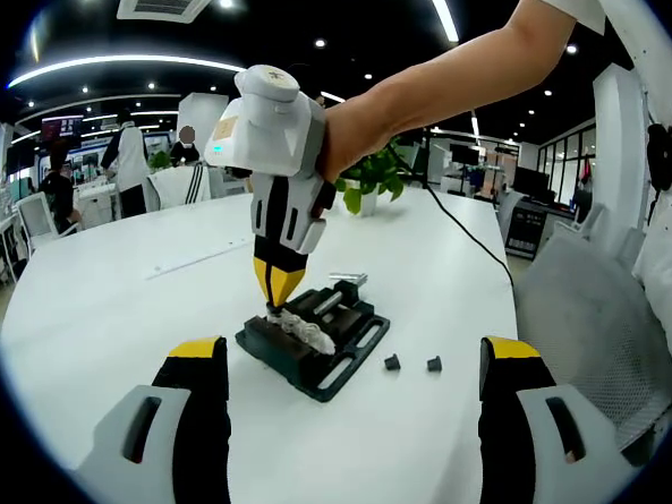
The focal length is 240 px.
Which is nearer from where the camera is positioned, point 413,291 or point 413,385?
point 413,385

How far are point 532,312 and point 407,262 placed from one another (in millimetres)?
285

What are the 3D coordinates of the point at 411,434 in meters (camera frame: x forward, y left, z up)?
(0.159, -0.063, -0.163)

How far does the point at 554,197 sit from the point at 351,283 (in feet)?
12.094

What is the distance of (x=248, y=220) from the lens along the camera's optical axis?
752mm

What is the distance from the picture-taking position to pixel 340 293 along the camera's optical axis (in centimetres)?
30.9

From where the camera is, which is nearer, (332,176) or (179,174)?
(332,176)

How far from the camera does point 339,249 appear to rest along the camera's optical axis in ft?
1.831

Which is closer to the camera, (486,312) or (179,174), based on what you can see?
(486,312)

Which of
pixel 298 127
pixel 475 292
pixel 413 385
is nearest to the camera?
pixel 298 127

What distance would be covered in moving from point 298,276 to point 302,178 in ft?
0.290

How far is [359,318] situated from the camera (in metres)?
0.286

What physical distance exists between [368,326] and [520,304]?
292 millimetres

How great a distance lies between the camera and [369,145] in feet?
0.597

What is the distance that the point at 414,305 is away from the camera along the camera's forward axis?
35.6cm

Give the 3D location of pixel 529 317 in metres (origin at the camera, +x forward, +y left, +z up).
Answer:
(0.283, -0.309, -0.112)

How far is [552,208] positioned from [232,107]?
10.710 ft

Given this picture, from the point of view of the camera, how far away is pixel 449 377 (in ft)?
0.713

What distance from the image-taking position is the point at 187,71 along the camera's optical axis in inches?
126.50

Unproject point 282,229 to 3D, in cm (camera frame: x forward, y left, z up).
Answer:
(21.7, 4.9, 2.1)

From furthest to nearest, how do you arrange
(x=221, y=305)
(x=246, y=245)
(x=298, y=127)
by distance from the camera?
(x=246, y=245), (x=221, y=305), (x=298, y=127)

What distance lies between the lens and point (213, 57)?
8.826ft

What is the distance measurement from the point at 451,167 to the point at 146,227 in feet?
19.063
